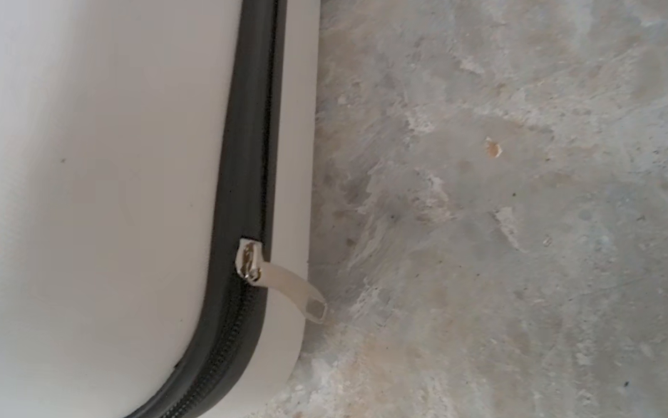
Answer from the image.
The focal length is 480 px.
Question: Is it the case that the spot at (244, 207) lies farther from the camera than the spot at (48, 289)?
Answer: Yes.

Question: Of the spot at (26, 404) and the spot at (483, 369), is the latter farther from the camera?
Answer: Yes.

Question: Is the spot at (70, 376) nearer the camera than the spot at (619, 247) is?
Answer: Yes.

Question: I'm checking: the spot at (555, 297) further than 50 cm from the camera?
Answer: No.

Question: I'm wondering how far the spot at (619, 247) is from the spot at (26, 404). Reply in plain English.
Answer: Measured point to point, the spot at (26, 404) and the spot at (619, 247) are 24.8 cm apart.

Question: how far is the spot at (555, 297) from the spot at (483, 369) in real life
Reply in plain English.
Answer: The direct distance between the spot at (483, 369) and the spot at (555, 297) works out to 4.5 cm.

